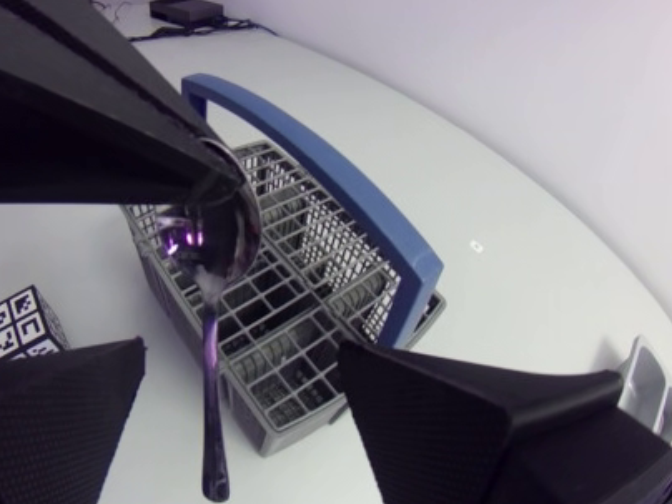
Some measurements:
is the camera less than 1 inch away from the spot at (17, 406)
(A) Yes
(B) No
B
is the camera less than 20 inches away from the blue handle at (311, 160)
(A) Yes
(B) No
A
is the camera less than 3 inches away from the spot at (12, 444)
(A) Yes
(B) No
A
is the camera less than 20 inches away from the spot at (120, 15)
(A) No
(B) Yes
A
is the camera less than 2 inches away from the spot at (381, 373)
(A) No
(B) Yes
A
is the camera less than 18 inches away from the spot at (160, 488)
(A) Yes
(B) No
A
